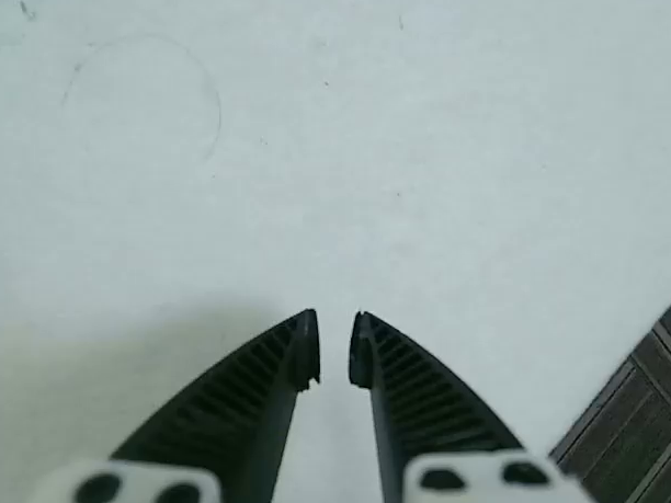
Which one is less deep in the scene, the spot at pixel <116, 419> or the spot at pixel <572, 269>?
spot at pixel <116, 419>
